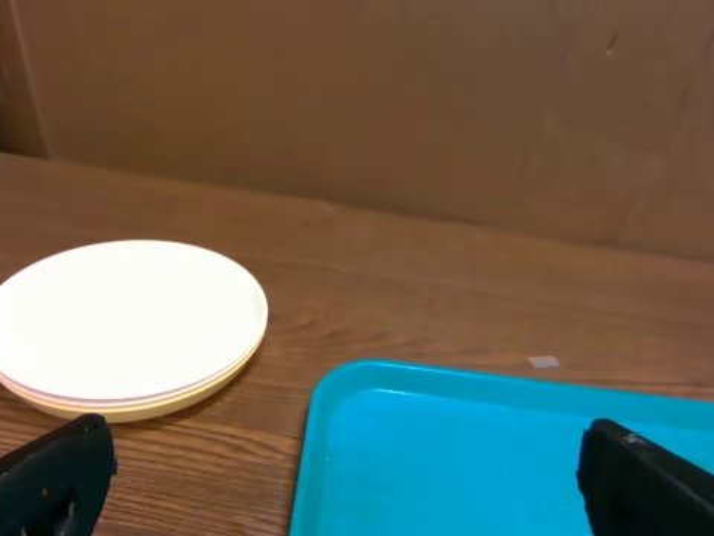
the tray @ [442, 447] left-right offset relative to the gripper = Right by 0.061m
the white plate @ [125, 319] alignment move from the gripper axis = Left by 0.169m, then down by 0.123m
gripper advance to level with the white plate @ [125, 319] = 0.241m
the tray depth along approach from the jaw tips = 0.156m
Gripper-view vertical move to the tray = Down
